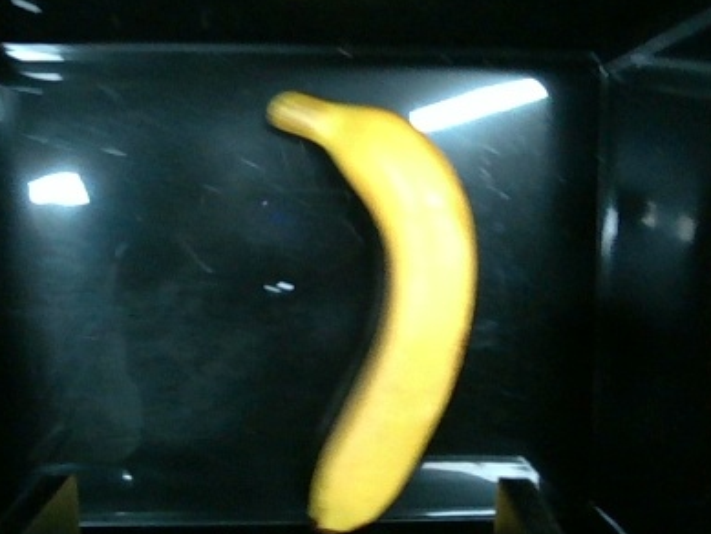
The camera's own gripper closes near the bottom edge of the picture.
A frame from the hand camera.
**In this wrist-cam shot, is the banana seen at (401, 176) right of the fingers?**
yes

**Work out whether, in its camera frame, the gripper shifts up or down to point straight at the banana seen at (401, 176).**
up

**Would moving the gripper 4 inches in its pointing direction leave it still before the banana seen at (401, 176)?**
yes

